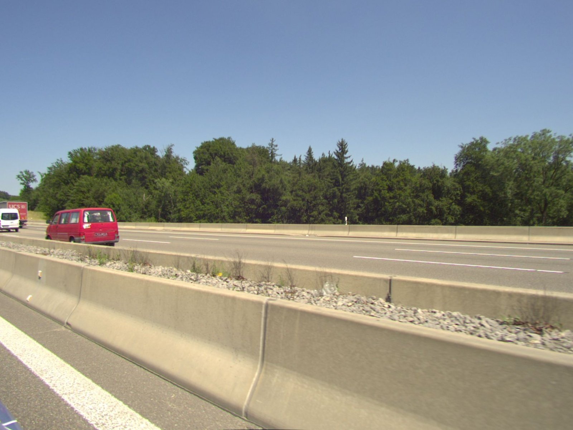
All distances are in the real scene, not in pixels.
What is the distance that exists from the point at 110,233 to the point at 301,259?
7057 millimetres

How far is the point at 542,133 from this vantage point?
232 feet

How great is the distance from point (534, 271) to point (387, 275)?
3.93 m

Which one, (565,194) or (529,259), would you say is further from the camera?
(565,194)

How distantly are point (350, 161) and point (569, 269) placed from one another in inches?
2845

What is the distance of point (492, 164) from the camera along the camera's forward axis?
7296cm

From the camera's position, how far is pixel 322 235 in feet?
89.5

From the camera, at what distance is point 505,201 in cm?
7131

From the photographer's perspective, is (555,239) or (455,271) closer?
(455,271)

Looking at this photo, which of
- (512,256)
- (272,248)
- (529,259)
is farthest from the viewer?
(272,248)

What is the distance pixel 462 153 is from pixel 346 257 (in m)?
72.1

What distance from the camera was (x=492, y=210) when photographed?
238ft

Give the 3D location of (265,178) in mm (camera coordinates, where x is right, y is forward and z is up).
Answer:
(-4554, 77901, 7613)

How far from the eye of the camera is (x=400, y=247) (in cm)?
1715

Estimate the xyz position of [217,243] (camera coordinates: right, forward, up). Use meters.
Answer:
(-4.06, 20.91, -1.64)

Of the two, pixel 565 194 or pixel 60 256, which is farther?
pixel 565 194

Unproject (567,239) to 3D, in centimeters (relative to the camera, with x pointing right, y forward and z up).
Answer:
(1386, 1862, -118)

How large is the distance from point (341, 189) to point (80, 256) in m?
74.2

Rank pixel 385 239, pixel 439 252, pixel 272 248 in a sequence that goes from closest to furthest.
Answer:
pixel 439 252, pixel 272 248, pixel 385 239

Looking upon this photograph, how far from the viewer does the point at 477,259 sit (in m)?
12.4

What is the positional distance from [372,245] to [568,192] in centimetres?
6881

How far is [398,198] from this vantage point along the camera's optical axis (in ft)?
251

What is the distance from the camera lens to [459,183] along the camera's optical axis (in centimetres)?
7717
